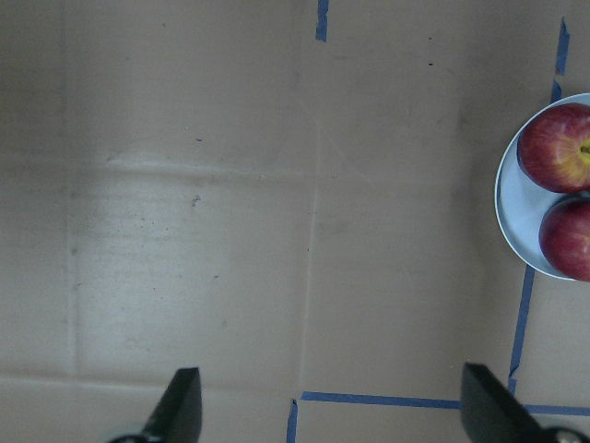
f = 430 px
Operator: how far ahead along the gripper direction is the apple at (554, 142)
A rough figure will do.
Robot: 21 cm
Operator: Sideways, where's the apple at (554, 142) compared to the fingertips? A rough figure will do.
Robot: Right: 20 cm
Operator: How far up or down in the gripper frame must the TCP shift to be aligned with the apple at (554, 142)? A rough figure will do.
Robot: Up: 10 cm
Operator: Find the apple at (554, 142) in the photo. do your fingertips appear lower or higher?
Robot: Lower
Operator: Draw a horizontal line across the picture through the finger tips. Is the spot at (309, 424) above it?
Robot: No
